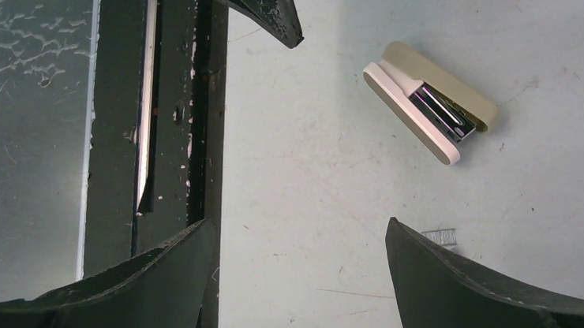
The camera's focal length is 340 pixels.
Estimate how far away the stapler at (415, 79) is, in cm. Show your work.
True span ~ 9.3 cm
Edges: (386, 49), (469, 134)
Apparent span = sqrt((469 - 386)**2 + (134 - 49)**2) = 119 px
Depth = focal length * true span / apparent span = 340 * 9.3 / 119 = 26.6 cm
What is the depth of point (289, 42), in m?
0.188
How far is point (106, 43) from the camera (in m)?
0.365
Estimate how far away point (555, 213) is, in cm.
25.7
